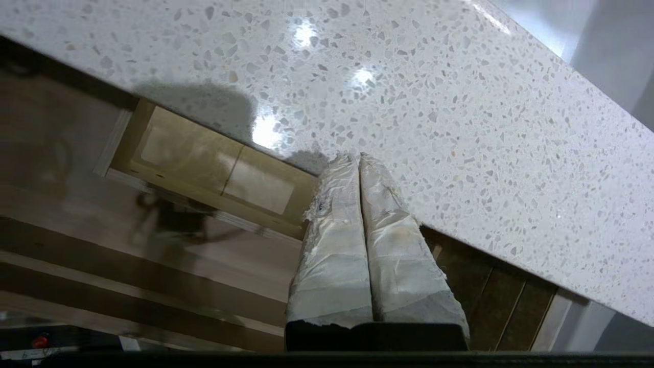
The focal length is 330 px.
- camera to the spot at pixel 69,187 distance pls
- Approximately 614mm.
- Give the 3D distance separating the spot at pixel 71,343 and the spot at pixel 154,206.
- Approximately 323mm.
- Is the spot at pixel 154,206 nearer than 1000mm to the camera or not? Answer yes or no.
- Yes.
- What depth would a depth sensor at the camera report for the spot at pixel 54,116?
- Approximately 599mm.
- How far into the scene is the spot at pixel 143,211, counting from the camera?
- Approximately 662mm.
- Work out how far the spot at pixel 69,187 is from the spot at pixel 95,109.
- Approximately 156mm.
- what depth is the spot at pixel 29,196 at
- Approximately 596mm.
